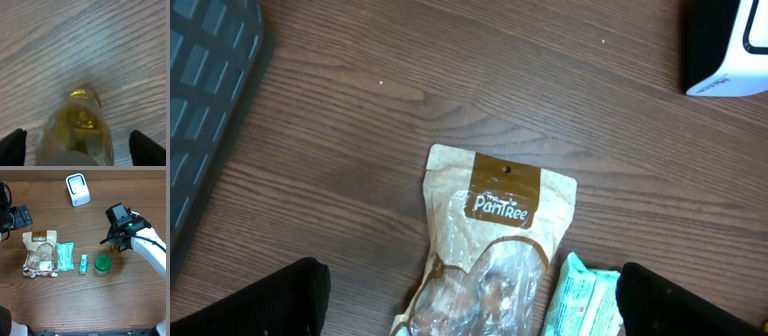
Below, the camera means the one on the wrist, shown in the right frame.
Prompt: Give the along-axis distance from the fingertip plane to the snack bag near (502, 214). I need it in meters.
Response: 0.165

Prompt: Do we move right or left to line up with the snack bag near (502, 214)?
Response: right

